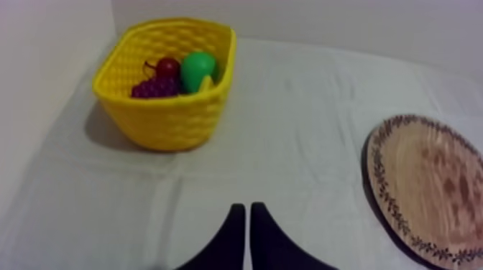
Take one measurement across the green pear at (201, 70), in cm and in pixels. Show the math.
Actual size ≈ 5.9 cm
Endpoints: (180, 74), (216, 68)
Apparent size = sqrt((216 - 180)^2 + (74 - 68)^2) = 36 px
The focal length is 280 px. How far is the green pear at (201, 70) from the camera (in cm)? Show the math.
Depth = focal length * actual size / apparent size = 280 * 5.9 / 36 = 45.9 cm
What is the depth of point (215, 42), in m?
0.441
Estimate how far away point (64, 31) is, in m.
0.426
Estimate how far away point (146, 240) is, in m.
0.308
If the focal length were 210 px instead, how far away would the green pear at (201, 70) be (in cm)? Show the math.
Depth = focal length * actual size / apparent size = 210 * 5.9 / 36 = 34.4 cm
